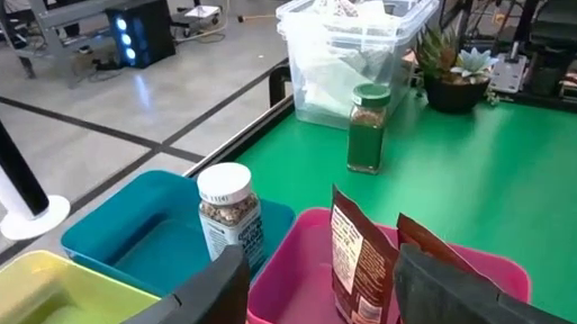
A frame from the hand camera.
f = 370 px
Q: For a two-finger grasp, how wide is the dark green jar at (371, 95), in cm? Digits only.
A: 4.2
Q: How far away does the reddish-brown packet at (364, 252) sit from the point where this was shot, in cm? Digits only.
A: 24.8
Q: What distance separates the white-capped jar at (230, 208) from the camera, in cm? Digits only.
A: 30.3
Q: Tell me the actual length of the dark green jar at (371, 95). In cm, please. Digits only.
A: 11.1
